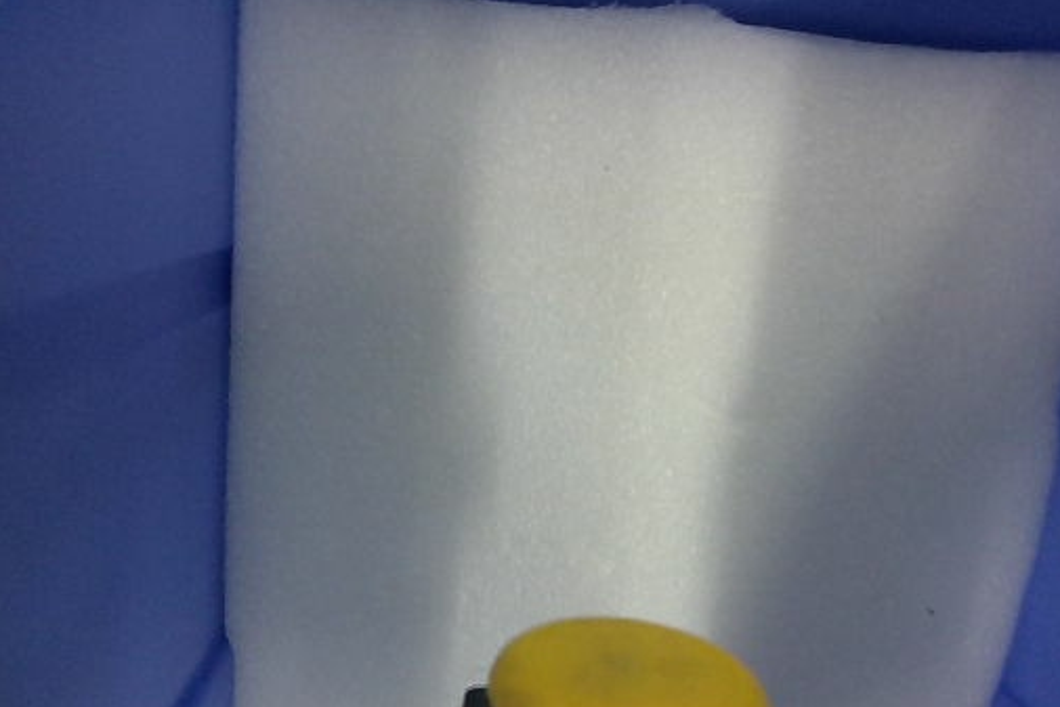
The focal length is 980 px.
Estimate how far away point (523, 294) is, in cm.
20.0
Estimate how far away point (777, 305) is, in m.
0.203
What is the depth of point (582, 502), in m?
0.211
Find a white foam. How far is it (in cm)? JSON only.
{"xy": [672, 313], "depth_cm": 20.2}
